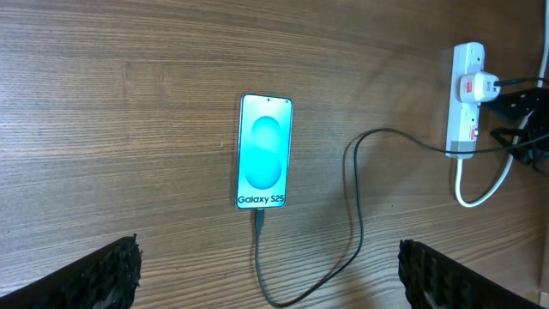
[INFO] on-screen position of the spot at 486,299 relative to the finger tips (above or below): below
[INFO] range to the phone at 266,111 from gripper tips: 28 cm
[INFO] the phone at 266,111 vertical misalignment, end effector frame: 3 cm down
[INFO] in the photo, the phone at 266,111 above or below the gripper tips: above
